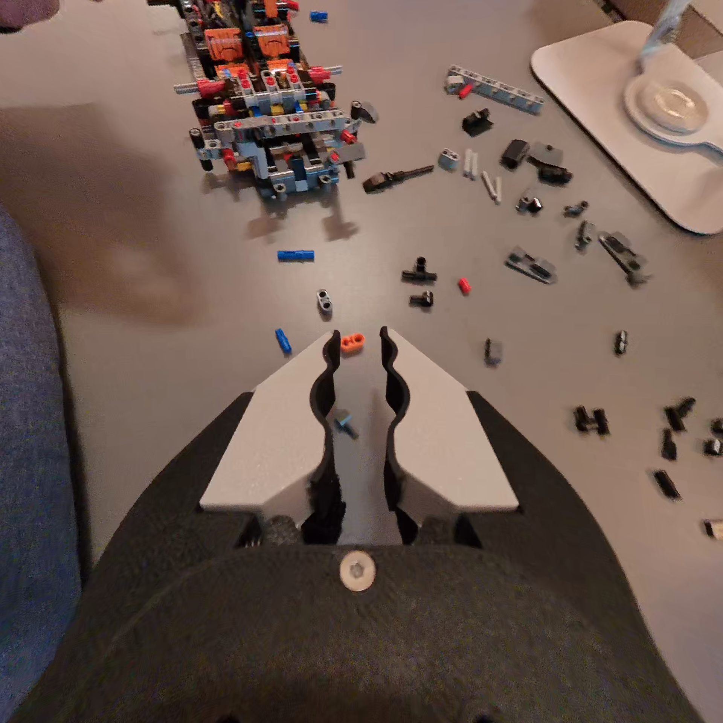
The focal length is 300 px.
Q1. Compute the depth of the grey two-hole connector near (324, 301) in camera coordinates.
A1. The camera is separated from the grey two-hole connector near (324, 301) by 0.189 metres.

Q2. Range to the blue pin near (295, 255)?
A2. The camera is separated from the blue pin near (295, 255) by 0.199 metres.

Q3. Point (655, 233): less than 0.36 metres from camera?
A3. Yep.

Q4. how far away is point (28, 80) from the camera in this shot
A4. The picture puts point (28, 80) at a depth of 0.224 metres.

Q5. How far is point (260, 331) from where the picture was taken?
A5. The depth of point (260, 331) is 0.187 metres.

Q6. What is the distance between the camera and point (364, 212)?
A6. Point (364, 212) sits 0.219 metres from the camera.

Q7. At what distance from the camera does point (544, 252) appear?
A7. The camera is separated from point (544, 252) by 0.223 metres.

